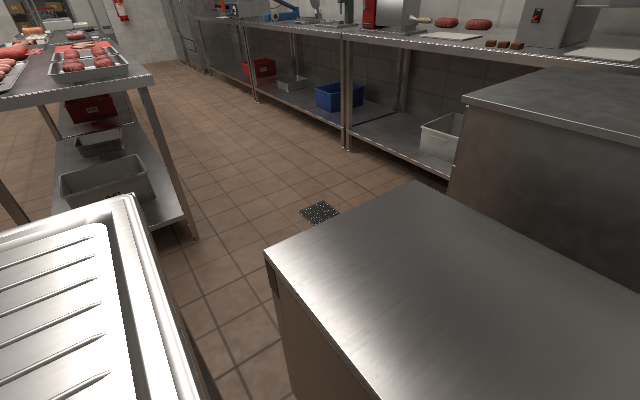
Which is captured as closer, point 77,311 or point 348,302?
point 77,311

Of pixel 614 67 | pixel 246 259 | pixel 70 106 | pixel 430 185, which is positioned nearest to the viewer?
pixel 614 67

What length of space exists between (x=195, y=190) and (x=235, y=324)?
121.6cm

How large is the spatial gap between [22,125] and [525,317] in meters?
5.004

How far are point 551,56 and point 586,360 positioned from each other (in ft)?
4.014

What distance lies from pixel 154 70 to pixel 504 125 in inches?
263.70

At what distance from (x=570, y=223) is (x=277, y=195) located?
1.644 metres

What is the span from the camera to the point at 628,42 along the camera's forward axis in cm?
136.2

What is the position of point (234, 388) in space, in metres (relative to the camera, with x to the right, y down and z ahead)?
(-0.304, 0.670, 1.101)

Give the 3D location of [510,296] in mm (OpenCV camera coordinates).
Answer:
(319, 161, 518)

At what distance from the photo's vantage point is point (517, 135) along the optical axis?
776 mm

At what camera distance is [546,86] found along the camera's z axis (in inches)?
34.62

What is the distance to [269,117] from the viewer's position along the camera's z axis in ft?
11.273

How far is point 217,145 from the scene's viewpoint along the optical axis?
9.411 feet

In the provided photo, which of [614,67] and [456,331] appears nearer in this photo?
[456,331]

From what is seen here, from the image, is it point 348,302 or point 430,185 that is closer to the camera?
point 348,302

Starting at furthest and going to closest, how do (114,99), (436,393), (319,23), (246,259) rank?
1. (114,99)
2. (319,23)
3. (246,259)
4. (436,393)

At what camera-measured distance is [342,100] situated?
2.437m

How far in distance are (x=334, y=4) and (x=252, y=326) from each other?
3083 mm

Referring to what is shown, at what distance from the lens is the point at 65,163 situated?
223.5 cm

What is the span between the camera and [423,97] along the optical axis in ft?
8.534

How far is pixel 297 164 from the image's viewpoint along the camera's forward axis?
2485 millimetres

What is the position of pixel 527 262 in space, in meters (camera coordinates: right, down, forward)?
(0.387, 0.117, 0.578)
